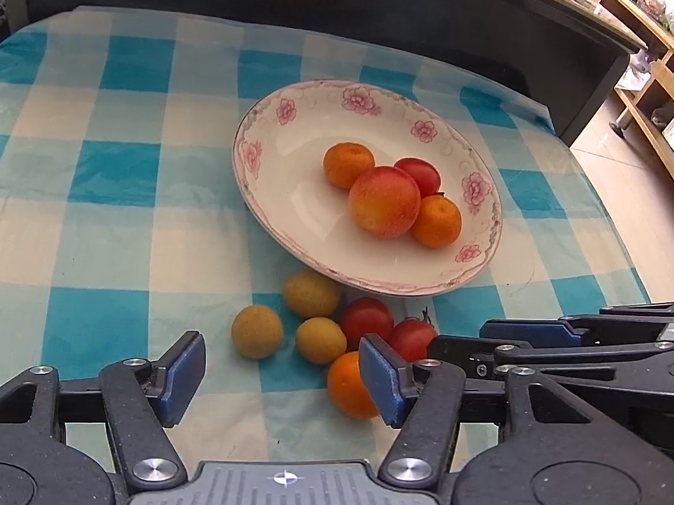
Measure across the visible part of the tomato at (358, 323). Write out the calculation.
True span ≈ 2.8 cm
Edges: (341, 329), (391, 314)
Span in pixels = √((391 - 341)² + (329 - 314)²) = 52 px
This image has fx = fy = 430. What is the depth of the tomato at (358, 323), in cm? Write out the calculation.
Depth = focal length · true span / span in pixels = 430 · 2.8 / 52 = 23.2 cm
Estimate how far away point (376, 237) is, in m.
0.270
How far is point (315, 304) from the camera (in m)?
0.222
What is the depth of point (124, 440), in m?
0.069
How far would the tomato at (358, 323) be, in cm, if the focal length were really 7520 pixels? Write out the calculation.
Depth = focal length · true span / span in pixels = 7520 · 2.8 / 52 = 404.9 cm
